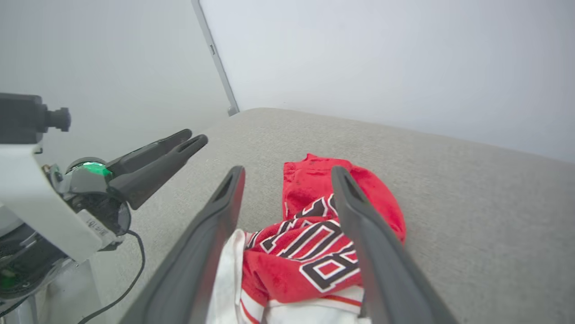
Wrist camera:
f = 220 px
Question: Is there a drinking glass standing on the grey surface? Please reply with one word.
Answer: No

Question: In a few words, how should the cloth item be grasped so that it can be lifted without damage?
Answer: Pinch a fold gently.

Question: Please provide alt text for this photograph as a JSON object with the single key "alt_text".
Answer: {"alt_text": "A crumpled red and white garment with bold lettering lies on a grey surface between two dark gripper fingers, with another robotic gripper at the left."}

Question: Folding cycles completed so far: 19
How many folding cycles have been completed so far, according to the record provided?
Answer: A total of 19 folding cycles have been completed so far.

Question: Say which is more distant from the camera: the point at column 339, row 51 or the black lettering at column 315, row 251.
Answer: The point at column 339, row 51 is the farther one.

